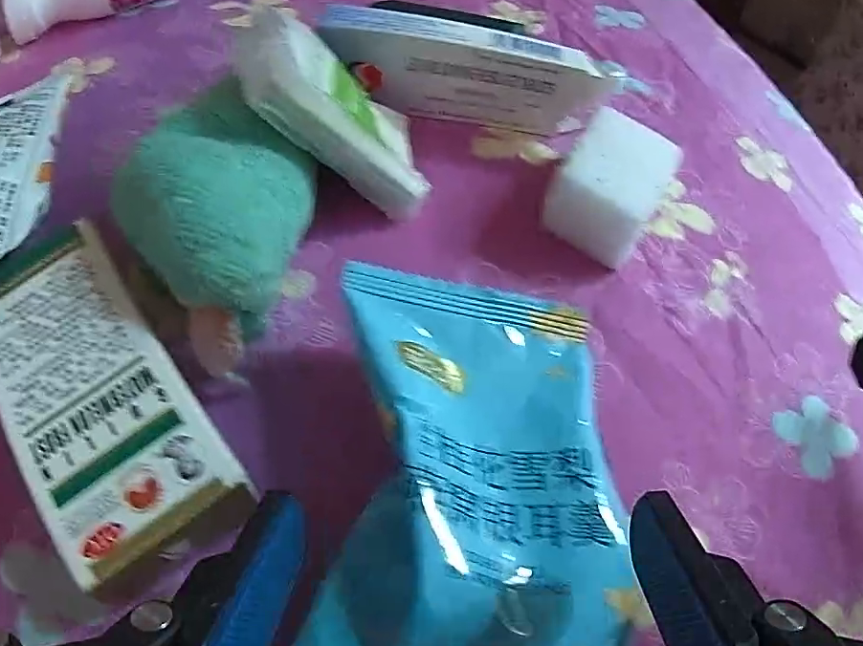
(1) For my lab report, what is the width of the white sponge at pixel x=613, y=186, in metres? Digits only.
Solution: 0.038
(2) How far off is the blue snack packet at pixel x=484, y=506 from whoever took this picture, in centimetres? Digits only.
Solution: 13.1
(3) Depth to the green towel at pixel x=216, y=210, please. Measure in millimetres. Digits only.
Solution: 136
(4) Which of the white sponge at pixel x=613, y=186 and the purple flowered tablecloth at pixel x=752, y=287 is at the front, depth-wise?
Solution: white sponge
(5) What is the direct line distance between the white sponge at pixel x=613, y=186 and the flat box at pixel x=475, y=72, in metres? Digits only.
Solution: 0.075
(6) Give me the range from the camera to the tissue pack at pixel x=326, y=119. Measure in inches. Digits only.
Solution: 6.5
